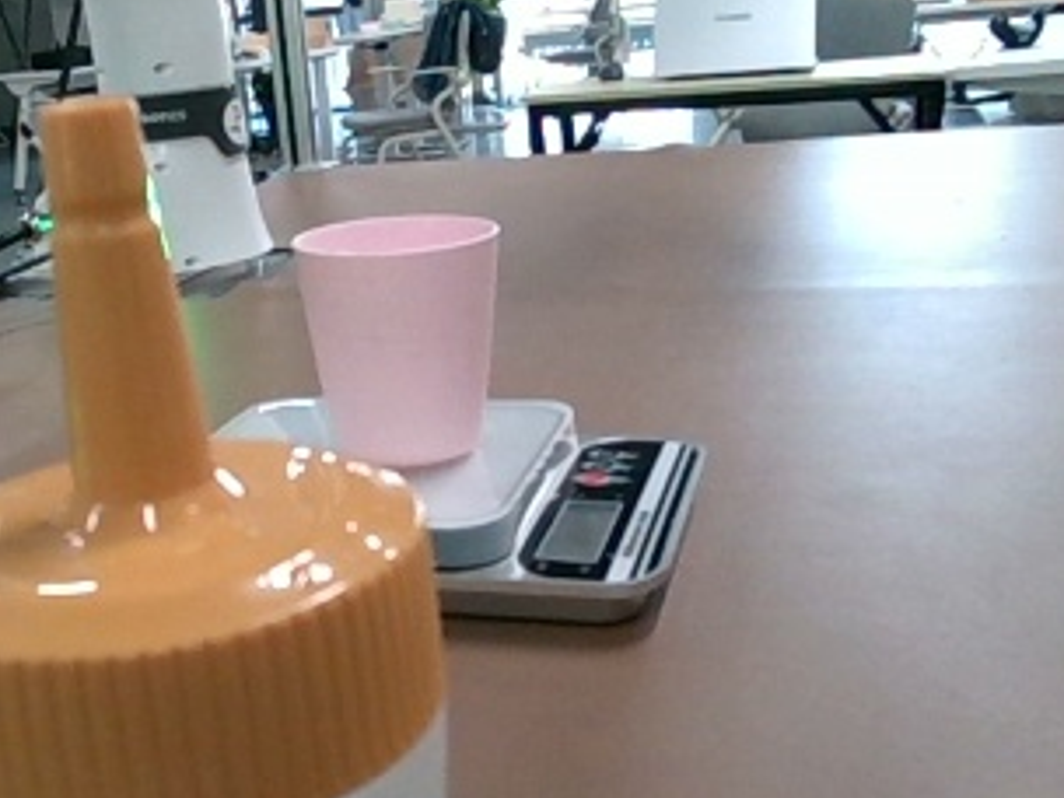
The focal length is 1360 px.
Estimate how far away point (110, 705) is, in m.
0.108
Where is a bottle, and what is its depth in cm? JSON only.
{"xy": [162, 691], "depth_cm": 10.8}
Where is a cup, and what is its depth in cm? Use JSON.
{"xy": [397, 288], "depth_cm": 47.4}
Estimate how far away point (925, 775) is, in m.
0.353
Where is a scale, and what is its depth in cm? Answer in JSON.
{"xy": [561, 526], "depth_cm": 48.4}
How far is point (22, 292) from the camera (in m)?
1.098
